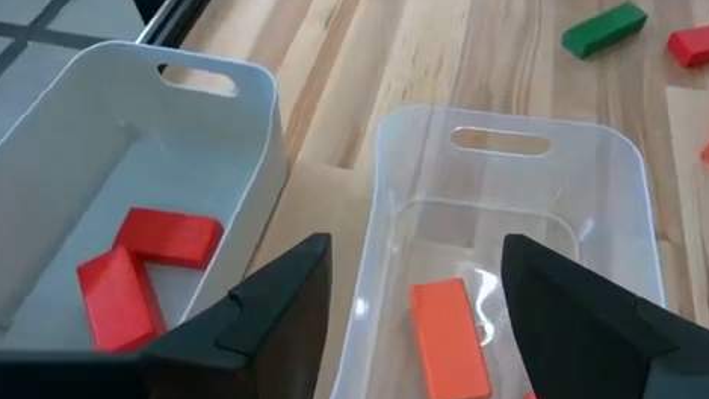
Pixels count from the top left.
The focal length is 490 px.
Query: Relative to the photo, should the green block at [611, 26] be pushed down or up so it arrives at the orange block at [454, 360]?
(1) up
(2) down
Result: (2) down
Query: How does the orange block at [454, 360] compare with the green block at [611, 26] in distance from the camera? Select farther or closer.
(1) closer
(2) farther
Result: (1) closer
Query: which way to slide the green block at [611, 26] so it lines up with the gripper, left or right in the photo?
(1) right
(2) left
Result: (2) left
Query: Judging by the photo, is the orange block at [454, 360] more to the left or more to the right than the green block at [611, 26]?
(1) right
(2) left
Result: (2) left
